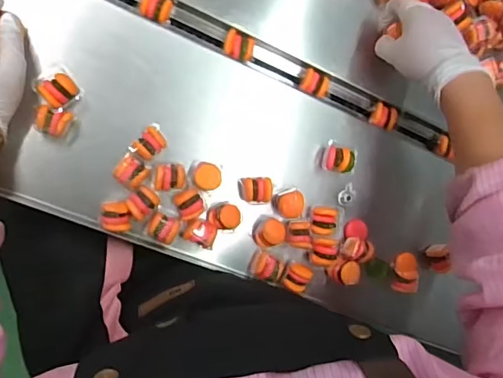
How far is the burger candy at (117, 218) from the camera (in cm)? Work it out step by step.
Edge pixels: (116, 200), (116, 232)
True size ~ 3.4 cm
Size in pixels = 232 - 200 = 32 px
Focal length ~ 470 px
Distance from the camera = focal length * true size / size in pixels = 470 * 3.4 / 32 = 49.9 cm
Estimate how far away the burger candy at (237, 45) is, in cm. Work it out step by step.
Edge pixels: (225, 39), (253, 52)
True size ~ 3.7 cm
Size in pixels = sqrt((253 - 225)**2 + (52 - 39)**2) = 31 px
Distance from the camera = focal length * true size / size in pixels = 470 * 3.7 / 31 = 56.1 cm
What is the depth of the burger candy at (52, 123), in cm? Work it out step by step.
Edge pixels: (35, 114), (72, 124)
True size ~ 3.8 cm
Size in pixels = sqrt((72 - 35)**2 + (124 - 114)**2) = 38 px
Distance from the camera = focal length * true size / size in pixels = 470 * 3.8 / 38 = 47.0 cm
